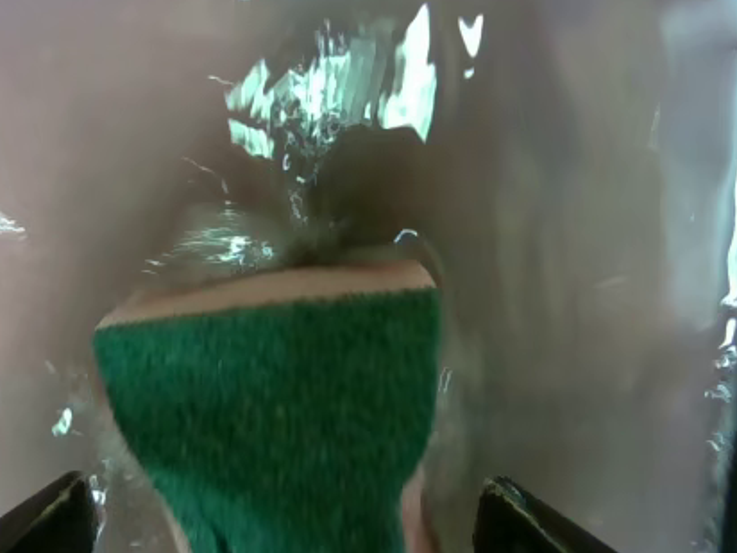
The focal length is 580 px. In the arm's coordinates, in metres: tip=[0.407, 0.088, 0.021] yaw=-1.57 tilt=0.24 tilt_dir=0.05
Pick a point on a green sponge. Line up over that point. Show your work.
Green sponge: at (274, 396)
Where the gripper would land: (281, 506)
Error right in the picture ≈ -0.001 m
Error up in the picture ≈ 0.020 m
Picture right, in the arm's axes = (cos(yaw), sin(yaw)) = (cos(-1.57), sin(-1.57)) = (0.001, -1.000)
Picture up, in the arm's axes = (-sin(yaw), cos(yaw)) = (1.000, 0.001)
Move = error right * picture right + error up * picture up = -0.001 * (0.001, -1.000) + 0.020 * (1.000, 0.001) = (0.020, 0.001) m
Goal = tip + move = (0.407, 0.088) + (0.020, 0.001) = (0.427, 0.089) m
Length of the move = sqrt(0.020^2 + 0.001^2) = 0.02002 m
Lined up to begin with (within 0.02 m)? 0.02002 >= 0.02, so no
